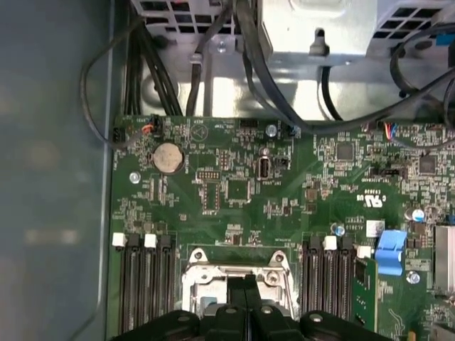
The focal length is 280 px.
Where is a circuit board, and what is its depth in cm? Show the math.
Pixel: (239, 190)
Opposite edges: (111, 226), (434, 230)
Size in pixels = sqrt((434 - 111)^2 + (230 - 226)^2) = 323 px
Real size ≈ 22.5 cm
Depth = focal length * real size / size in pixels = 280 * 22.5 / 323 = 19.5 cm
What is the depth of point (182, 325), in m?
0.098
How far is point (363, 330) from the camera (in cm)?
9.4
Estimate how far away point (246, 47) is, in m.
0.132
